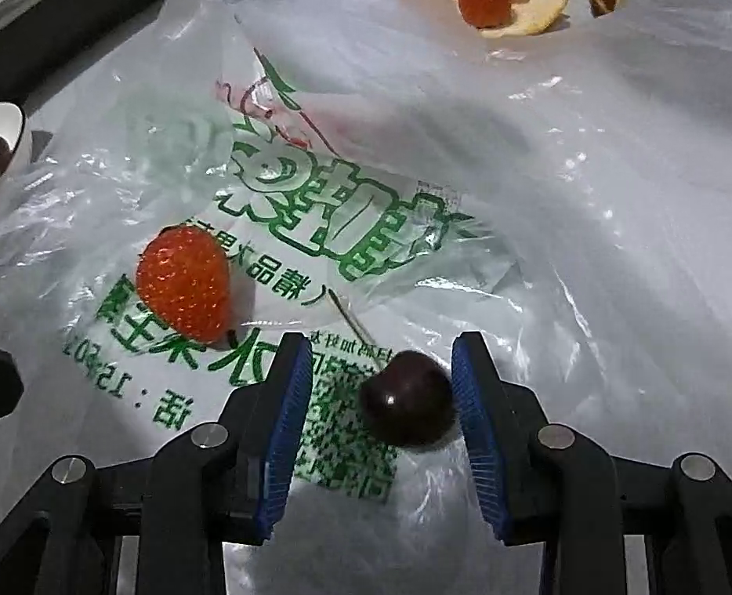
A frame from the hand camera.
### depth of the spot at [237, 50]
Report lengths in mm.
149

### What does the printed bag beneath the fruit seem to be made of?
It seems to be made of thin, translucent plastic.

### Is the cherry at pixel [407, 410] located more distant from the camera compared to the spot at [152, 57]? Yes or no?
No.

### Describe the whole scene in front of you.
A crumpled, see-through bag with green printing is spread out, with a red strawberry and a dark cherry with a stem lying on it. My two black gripper fingers with blue pads are on either side of the cherry. Part of a white bowl shows at the left edge, and some peel-like pieces are at the top.

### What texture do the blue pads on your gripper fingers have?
Fine parallel ridges

### The spot at [110, 230]: how much farther than the spot at [319, 427]? Report lengths in mm.
48

### How far does the spot at [172, 360] lie from the point of view of this shot? Report lengths in mm.
162

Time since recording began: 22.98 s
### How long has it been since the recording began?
It has been 22.98 seconds since the recording began.

